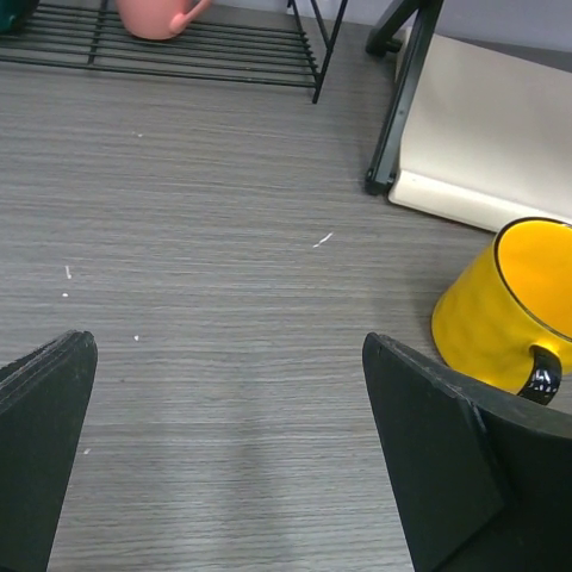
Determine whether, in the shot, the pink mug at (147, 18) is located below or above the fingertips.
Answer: above
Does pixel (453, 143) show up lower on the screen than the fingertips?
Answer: no
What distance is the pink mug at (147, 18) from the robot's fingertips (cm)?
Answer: 39.2
